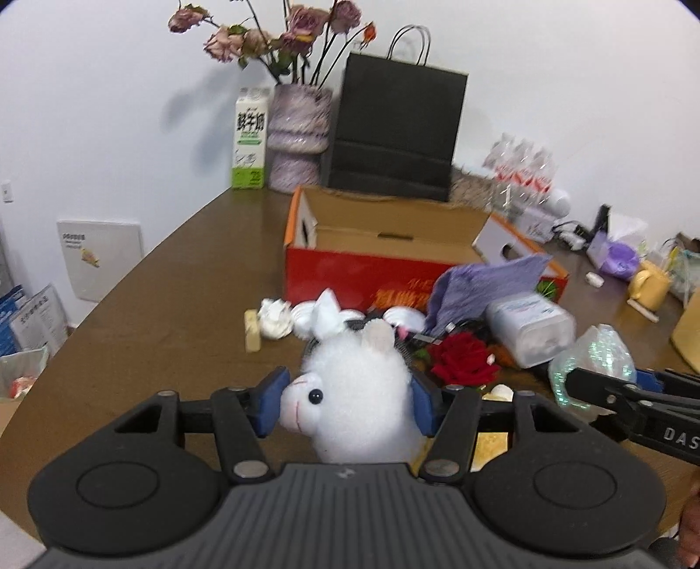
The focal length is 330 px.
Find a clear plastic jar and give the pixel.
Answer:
[530,328]

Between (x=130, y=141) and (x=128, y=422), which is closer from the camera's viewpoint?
(x=128, y=422)

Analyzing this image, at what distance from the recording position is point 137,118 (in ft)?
2.21

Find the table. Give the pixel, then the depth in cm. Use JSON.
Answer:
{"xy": [184, 306], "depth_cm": 30.6}

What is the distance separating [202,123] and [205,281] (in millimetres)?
584

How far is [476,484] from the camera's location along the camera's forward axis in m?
0.05

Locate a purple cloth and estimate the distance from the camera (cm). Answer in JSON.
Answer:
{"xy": [481, 284], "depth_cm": 27.2}

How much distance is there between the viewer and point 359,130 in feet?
2.01

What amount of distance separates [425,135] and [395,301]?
1.497 ft

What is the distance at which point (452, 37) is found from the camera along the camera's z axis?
0.57 m

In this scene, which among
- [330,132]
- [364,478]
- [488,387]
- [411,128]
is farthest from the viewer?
[330,132]

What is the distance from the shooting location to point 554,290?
1.095 feet

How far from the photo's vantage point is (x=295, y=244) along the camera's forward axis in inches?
12.25

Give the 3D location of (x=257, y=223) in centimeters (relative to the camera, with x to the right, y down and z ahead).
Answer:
(-14.9, -11.5, 51.7)

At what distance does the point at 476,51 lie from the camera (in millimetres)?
581

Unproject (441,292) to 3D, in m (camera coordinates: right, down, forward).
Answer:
(0.080, -0.001, 0.271)

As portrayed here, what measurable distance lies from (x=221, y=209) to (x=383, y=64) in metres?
0.44

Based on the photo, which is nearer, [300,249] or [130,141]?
[300,249]

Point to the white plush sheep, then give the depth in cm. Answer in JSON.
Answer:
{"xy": [350, 394], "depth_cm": 12.7}

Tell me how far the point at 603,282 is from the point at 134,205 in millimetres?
1247

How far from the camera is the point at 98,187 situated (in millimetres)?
773

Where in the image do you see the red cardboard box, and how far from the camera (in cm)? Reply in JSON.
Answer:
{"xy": [350, 266], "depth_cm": 29.5}
